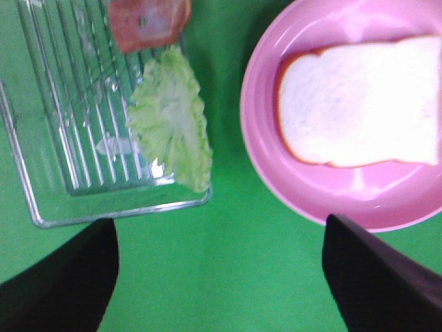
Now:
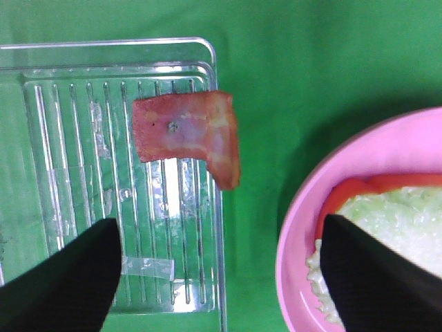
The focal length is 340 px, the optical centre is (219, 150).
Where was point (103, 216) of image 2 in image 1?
[96, 105]
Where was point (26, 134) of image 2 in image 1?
[24, 41]
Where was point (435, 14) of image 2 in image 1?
out of view
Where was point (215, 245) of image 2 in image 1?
hidden
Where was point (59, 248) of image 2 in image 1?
[62, 138]
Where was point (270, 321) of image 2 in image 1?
[245, 185]
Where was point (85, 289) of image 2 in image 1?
on the gripper
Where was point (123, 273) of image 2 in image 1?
[118, 156]
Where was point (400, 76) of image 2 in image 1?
out of view
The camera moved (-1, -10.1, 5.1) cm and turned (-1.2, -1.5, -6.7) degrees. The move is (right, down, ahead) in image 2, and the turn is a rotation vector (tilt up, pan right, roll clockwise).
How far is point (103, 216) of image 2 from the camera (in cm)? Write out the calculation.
In image 1: (96, 105)
Lens distortion: small
Without the rotation = (96, 105) rotated by (1.2, 1.5, 6.7) degrees = (112, 85)
Disparity in y = 85 - 216 = -131 px
Pixels from centre = 85 - 150 = -65 px
Depth = (focal length · move down - pixels from centre · move ahead) / disparity = (340 · (-10.1) - (-65) · 5.1) / (-131) = (-3434 - (-331.5)) / (-131) = -3102.5 / (-131) = 23.7 cm
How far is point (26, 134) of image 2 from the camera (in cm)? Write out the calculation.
In image 1: (24, 41)
Lens distortion: small
Without the rotation = (24, 41) rotated by (1.2, 1.5, 6.7) degrees = (48, 13)
Disparity in y = 13 - 134 = -121 px
Pixels from centre = 13 - 150 = -137 px
Depth = (focal length · move down - pixels from centre · move ahead) / disparity = (340 · (-10.1) - (-137) · 5.1) / (-121) = (-3434 - (-698.7)) / (-121) = -2735.3 / (-121) = 22.6 cm
